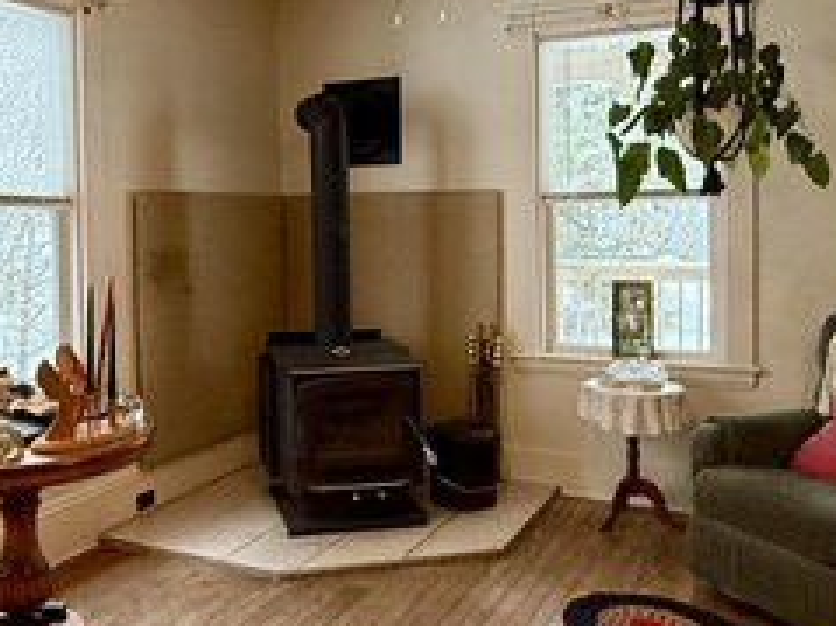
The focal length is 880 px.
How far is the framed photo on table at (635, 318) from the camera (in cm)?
408.2
